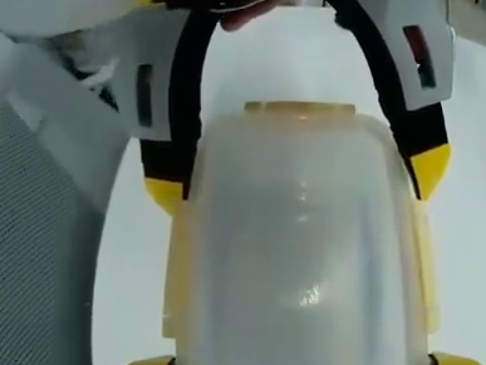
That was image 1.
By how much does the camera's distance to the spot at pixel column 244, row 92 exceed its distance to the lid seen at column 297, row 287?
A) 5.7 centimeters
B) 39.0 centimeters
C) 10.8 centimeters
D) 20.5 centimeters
C

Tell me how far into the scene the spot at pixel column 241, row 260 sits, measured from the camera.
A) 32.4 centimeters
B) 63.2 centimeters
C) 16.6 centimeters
C

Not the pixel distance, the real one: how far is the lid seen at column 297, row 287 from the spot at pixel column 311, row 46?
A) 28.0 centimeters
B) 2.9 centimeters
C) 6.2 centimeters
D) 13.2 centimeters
A

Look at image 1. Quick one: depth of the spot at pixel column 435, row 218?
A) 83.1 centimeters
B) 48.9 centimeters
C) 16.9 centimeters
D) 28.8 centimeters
C

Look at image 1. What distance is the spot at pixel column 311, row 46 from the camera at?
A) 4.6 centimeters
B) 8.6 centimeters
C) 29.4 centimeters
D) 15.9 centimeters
C

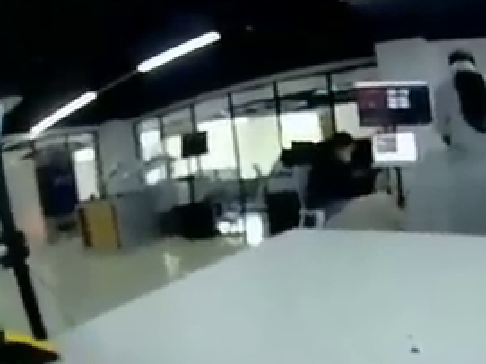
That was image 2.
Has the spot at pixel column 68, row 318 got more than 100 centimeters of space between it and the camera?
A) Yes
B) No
A

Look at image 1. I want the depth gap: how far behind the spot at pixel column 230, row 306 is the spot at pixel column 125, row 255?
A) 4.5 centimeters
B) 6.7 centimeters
A

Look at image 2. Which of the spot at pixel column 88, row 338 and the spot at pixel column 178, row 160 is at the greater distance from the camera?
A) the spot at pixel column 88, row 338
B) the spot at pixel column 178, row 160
B

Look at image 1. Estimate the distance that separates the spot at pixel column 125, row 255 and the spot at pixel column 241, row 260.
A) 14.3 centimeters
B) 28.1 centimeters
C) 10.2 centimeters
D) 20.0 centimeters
C

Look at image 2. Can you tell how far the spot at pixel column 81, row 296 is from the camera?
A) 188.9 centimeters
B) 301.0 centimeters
B

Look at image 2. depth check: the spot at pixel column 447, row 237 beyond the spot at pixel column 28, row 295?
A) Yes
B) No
A

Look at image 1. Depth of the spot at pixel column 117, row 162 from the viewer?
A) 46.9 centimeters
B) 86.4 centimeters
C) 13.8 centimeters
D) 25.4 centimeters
D

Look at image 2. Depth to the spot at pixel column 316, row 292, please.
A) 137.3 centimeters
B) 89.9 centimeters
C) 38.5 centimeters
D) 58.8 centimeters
D

